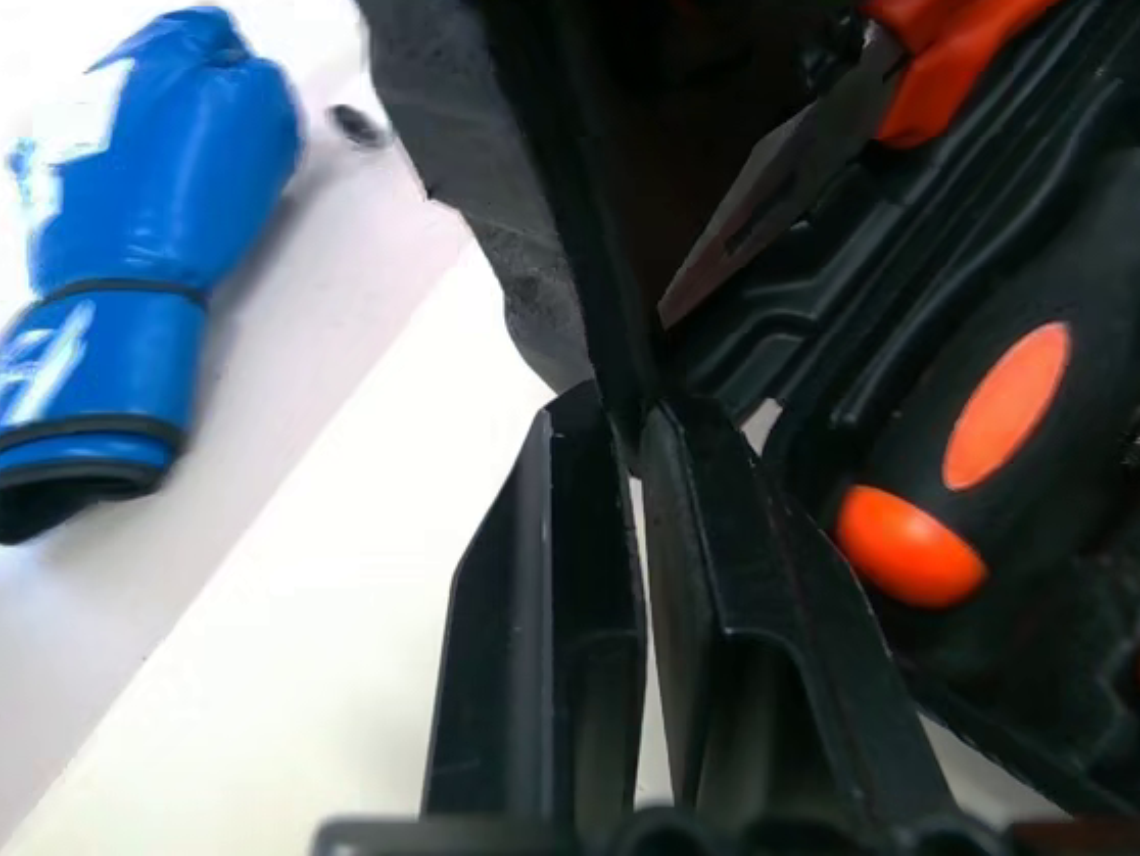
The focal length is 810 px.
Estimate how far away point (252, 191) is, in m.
0.302
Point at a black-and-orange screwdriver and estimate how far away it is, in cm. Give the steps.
Pixel: (1020, 411)
Edge pixels: (989, 300), (1135, 409)
Size in pixels = √((1135 − 989)² + (409 − 300)²) = 182 px
Actual size ≈ 2.4 cm
Depth = focal length × actual size / size in pixels = 810 × 2.4 / 182 = 10.7 cm
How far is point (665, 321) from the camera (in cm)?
11.1
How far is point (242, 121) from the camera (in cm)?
30.3
